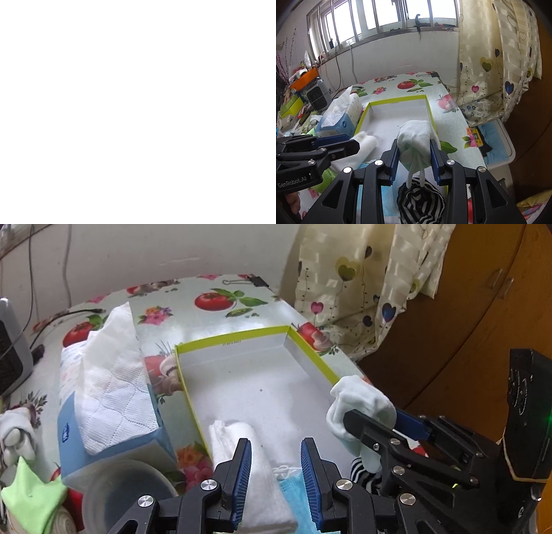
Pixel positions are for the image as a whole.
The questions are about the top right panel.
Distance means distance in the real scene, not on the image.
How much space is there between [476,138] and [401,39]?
0.65 meters

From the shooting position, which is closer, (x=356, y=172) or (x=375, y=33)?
(x=356, y=172)

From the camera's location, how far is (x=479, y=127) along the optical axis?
0.55 meters

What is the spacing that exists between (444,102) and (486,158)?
1.329 ft

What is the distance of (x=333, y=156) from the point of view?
7.9 centimetres

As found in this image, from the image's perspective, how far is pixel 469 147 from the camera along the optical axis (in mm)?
164

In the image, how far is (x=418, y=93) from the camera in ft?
1.07

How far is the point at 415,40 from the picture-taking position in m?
0.43

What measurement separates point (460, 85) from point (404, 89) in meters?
0.30

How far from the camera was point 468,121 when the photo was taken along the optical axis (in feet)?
1.72

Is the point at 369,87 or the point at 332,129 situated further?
the point at 369,87

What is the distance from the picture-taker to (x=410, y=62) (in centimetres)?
51.9

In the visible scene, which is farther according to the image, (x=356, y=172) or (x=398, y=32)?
(x=398, y=32)

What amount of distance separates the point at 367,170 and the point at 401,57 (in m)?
0.56

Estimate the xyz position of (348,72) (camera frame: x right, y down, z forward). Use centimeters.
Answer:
(-41.5, -27.8, 55.1)

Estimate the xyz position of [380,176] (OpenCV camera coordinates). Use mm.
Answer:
(-24, 45, 67)

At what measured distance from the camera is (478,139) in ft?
1.60
